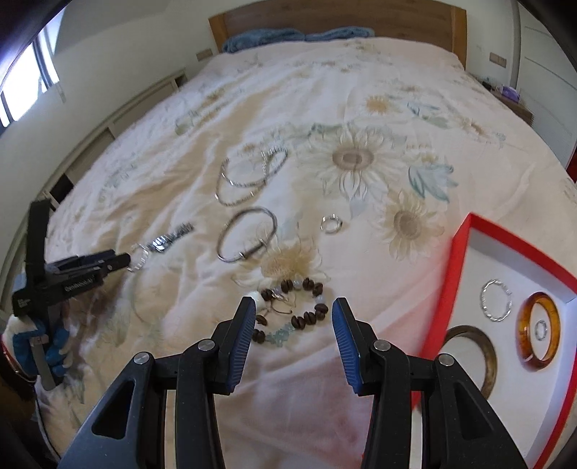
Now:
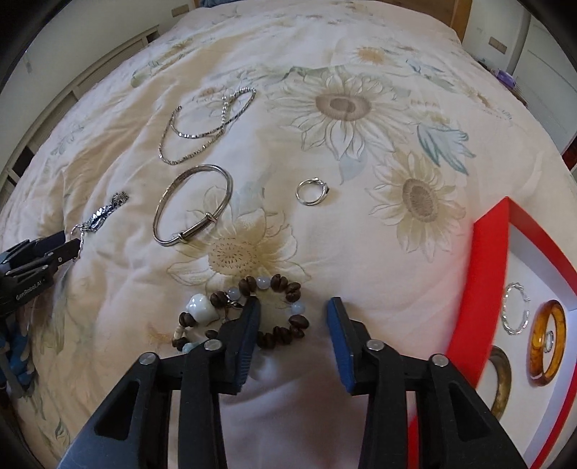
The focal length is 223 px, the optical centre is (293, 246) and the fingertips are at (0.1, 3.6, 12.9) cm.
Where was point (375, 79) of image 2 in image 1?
[378, 131]
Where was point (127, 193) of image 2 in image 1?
[192, 224]
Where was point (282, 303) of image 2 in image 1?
[310, 297]
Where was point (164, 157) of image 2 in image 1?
[221, 200]
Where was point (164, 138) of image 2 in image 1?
[219, 185]
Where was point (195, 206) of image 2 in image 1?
[250, 236]
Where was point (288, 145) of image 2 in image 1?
[314, 193]
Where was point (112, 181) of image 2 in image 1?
[176, 214]
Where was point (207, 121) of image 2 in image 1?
[252, 173]
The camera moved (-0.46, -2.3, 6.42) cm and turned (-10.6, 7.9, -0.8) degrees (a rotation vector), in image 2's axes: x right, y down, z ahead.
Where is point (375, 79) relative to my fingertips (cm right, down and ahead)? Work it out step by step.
Same point in image 1: (378, 131)
Lens distortion: too large to triangulate
Depth by eye ≈ 19.1 cm
Right of the camera ≈ 9.4 cm
Down from the camera ≈ -19.2 cm
Offset = (right, down, depth) - fingertips = (9.4, -19.2, 19.1) - (0.1, 3.6, 12.9) = (9.3, -22.8, 6.2) cm
Would the fingertips close on that exact spot? no
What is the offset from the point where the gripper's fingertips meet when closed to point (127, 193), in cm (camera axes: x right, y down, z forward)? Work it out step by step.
Same point in image 1: (192, 224)
Lens distortion: too large to triangulate
Depth by eye ≈ 15.2 cm
Right of the camera ≈ -14.6 cm
Down from the camera ≈ -4.7 cm
Offset = (right, down, depth) - fingertips = (-14.6, -4.7, 15.2) - (0.1, 3.6, 12.9) = (-14.7, -8.3, 2.3) cm
Would the fingertips close on that exact spot? no
